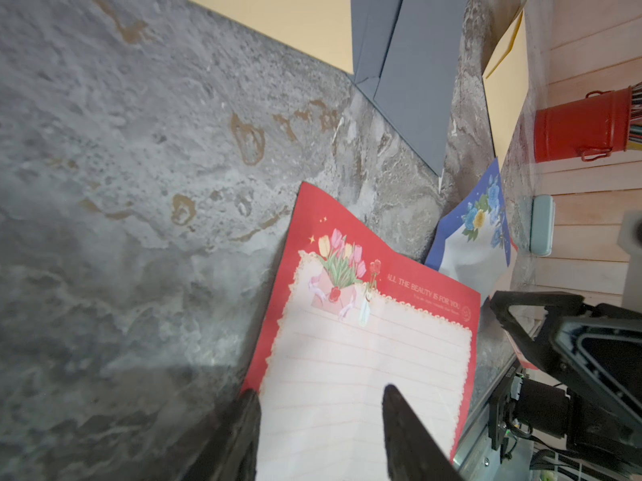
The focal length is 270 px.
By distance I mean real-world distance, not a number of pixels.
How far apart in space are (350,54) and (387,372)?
0.160m

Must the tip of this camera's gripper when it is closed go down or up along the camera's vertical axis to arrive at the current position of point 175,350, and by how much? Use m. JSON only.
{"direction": "up", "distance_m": 0.020}

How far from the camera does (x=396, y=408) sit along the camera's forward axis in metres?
0.081

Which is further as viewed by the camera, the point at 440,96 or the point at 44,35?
the point at 440,96

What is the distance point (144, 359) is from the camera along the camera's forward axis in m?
0.077

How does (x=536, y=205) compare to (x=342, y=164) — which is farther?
(x=536, y=205)

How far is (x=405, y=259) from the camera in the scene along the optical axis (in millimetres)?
170

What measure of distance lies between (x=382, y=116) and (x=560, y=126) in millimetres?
493

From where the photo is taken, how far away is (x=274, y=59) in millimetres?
103

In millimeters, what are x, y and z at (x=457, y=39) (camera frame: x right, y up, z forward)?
(111, 153, 221)

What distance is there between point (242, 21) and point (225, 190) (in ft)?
0.177

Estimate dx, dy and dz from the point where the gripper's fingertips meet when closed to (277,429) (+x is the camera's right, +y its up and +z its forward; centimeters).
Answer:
(-1.8, -1.8, 1.1)

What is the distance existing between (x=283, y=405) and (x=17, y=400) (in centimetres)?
7.6

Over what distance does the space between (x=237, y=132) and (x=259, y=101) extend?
0.049ft

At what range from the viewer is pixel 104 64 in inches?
2.69

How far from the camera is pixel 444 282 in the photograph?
0.201m

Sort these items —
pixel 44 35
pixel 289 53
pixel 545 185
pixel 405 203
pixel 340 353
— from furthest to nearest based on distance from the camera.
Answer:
pixel 545 185
pixel 405 203
pixel 340 353
pixel 289 53
pixel 44 35

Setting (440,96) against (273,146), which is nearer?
(273,146)

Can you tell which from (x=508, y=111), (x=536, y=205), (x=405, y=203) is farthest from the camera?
(x=536, y=205)

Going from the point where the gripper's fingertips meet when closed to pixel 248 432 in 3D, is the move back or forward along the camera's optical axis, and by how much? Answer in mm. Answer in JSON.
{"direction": "back", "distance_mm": 18}

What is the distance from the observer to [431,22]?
18.9cm

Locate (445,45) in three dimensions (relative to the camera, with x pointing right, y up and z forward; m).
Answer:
(0.094, 0.138, 0.206)

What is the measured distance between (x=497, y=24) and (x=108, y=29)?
0.380 m

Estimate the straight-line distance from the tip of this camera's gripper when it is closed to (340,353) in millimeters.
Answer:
36

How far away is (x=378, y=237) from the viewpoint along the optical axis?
153 millimetres

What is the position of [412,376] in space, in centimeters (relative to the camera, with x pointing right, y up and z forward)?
(5.8, -8.1, 17.0)

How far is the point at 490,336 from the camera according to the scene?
12.94 inches
